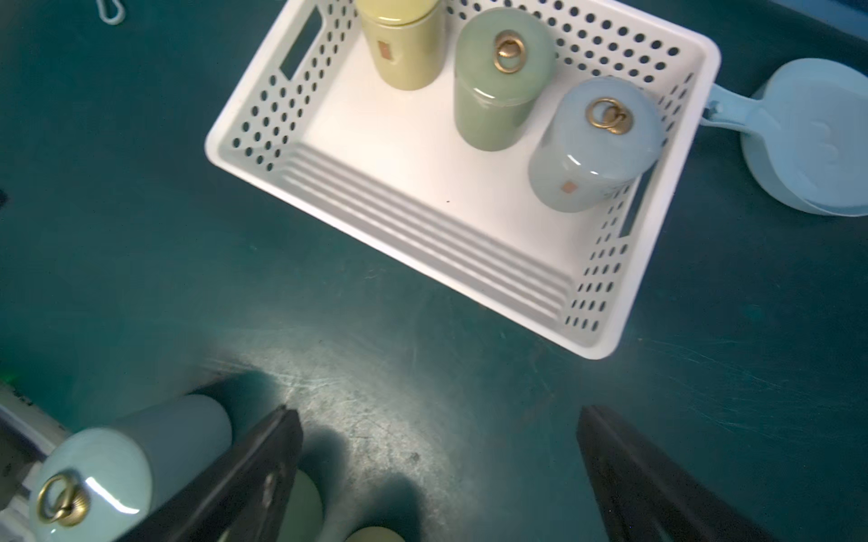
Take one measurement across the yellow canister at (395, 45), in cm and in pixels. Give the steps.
Physical size ≈ 7.2 cm
Edge pixels: (368, 45), (445, 45)
Size in the image = 445 − 368 = 77 px
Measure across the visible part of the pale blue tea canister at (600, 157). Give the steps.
Physical size ≈ 7.6 cm
Edge pixels: (559, 105), (623, 186)
Size in the image = √((623 − 559)² + (186 − 105)²) = 103 px
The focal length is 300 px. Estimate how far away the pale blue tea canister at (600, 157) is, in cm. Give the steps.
Depth = focal length × physical size ÷ size in the image = 300 × 7.6 ÷ 103 = 22.1 cm
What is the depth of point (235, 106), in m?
0.24
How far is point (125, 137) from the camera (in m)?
0.33
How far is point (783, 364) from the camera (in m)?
0.29
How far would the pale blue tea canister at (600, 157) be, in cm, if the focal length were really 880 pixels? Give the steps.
Depth = focal length × physical size ÷ size in the image = 880 × 7.6 ÷ 103 = 64.9 cm
